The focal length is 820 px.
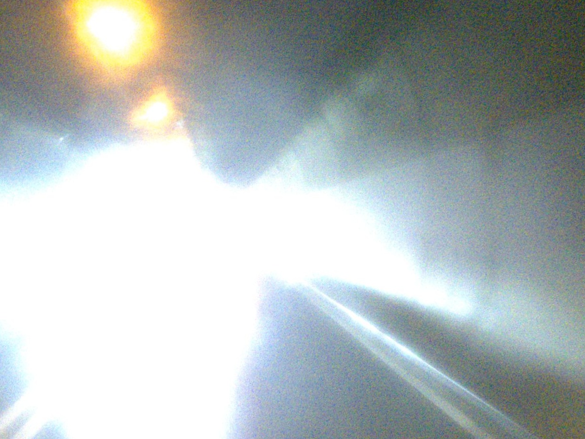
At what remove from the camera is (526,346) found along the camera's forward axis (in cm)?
904

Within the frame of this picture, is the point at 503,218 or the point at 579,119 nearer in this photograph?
the point at 579,119

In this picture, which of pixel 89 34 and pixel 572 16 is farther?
pixel 89 34

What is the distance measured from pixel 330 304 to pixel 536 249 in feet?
19.4

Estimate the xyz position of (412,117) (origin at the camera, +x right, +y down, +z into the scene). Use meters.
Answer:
(2.24, -1.81, 15.53)

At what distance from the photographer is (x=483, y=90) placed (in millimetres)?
11496

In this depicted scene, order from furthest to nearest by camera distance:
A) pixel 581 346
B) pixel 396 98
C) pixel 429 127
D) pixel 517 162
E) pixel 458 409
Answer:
pixel 396 98 > pixel 429 127 > pixel 517 162 > pixel 581 346 > pixel 458 409

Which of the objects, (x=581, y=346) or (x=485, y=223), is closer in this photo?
(x=581, y=346)

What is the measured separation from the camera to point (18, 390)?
710 cm

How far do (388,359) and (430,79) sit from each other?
5559mm

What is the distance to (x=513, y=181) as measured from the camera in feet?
34.3

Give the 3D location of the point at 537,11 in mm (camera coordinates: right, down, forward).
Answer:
(2665, -2151, 9126)

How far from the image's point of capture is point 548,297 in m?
9.34

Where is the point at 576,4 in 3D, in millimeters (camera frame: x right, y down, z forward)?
(2733, -1971, 8097)

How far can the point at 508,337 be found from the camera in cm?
969

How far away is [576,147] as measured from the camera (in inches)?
343

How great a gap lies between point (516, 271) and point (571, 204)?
1.71 m

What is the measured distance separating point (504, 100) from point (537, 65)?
4.31 ft

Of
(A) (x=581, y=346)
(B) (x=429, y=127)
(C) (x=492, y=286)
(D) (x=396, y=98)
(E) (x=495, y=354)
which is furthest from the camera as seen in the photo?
(D) (x=396, y=98)

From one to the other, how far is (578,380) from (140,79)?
49.4 feet

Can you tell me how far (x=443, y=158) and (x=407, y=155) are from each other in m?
2.16

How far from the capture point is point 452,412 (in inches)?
286

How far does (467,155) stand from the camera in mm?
12246
